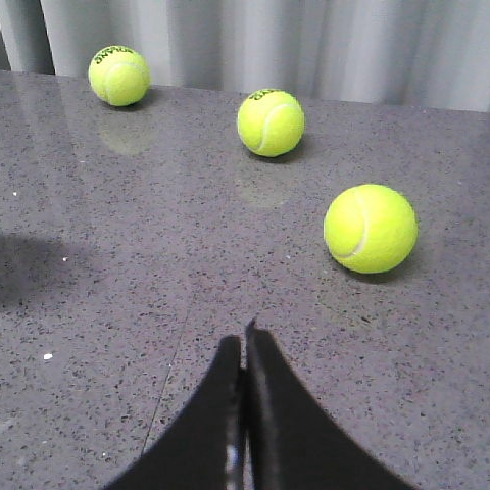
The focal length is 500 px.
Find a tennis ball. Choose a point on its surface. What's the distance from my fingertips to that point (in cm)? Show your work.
Where the fingertips would meet: pixel (250, 371), depth ≈ 11.7 cm
Tennis ball: pixel (371, 227), depth ≈ 35.2 cm
Forward = object depth - fingertip depth = 35.2 - 11.7 = 23.5 cm
Right of the fingertips ≈ 9.0 cm
Down from the fingertips ≈ -3.6 cm
Distance = sqrt(forward^2 + right^2 + down^2) = sqrt(23.5^2 + 9.0^2 + (-3.6)^2) = 25.4 cm
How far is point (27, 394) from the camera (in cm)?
30.1
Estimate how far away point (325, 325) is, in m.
0.35
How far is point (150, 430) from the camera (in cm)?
28.6
